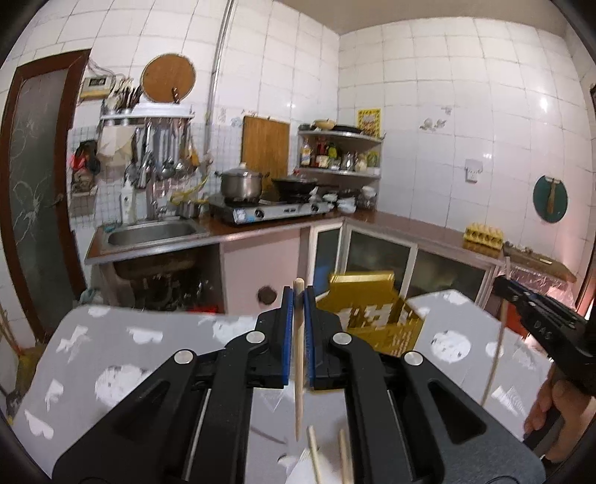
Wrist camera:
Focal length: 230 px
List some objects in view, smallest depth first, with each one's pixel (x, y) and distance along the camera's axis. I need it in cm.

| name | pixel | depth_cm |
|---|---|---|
| yellow egg tray | [368, 306] | 34.2 |
| metal sink | [143, 233] | 93.5 |
| round wooden board | [166, 72] | 97.9 |
| white bottle | [127, 195] | 103.1 |
| yellow egg tray | [492, 237] | 107.3 |
| gas stove | [234, 212] | 109.0 |
| metal ladle | [165, 170] | 113.1 |
| stainless steel pot | [241, 182] | 120.6 |
| metal ladle | [183, 166] | 122.5 |
| stainless steel pot | [188, 209] | 127.2 |
| wooden cutting board | [265, 142] | 164.3 |

